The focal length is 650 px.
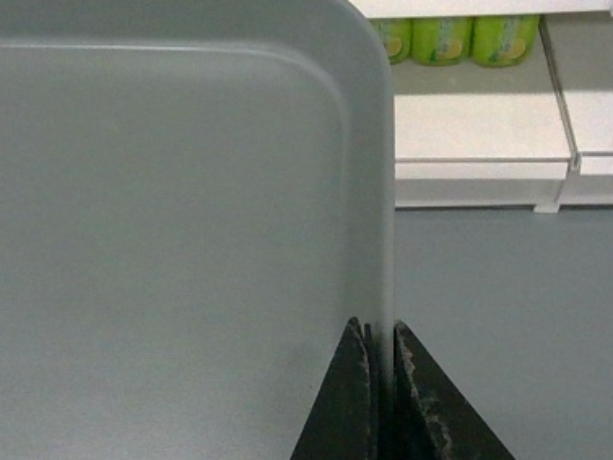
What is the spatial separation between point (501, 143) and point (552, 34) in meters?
0.281

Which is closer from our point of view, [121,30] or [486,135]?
[121,30]

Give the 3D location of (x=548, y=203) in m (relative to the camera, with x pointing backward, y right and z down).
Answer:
(-1.097, 0.411, -0.045)

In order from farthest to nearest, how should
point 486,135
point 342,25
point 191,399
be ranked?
point 486,135 > point 342,25 > point 191,399

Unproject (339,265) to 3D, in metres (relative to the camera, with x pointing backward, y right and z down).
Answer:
(-0.126, 0.006, 0.007)

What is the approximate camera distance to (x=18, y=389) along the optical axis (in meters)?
0.108

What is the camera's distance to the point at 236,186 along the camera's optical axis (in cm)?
12.9

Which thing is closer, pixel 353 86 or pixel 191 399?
pixel 191 399

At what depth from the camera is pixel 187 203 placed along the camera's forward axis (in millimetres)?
127

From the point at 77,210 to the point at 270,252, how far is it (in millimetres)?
40

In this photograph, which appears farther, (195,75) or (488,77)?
(488,77)

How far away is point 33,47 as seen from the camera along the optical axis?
0.152m

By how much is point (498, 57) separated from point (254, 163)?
1.026 metres

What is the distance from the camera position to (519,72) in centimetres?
108.0

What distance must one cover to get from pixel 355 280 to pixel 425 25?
0.989 metres

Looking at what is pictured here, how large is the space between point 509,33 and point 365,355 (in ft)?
3.420

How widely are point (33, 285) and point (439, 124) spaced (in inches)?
37.90

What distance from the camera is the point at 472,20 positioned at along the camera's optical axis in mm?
1029

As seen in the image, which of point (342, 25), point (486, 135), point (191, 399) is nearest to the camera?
point (191, 399)

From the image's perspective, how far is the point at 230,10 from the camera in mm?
143

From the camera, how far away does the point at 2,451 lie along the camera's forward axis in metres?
0.103

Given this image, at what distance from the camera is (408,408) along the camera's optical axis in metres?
0.080

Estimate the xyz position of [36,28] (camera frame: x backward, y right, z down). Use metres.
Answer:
(-0.152, -0.064, -0.048)
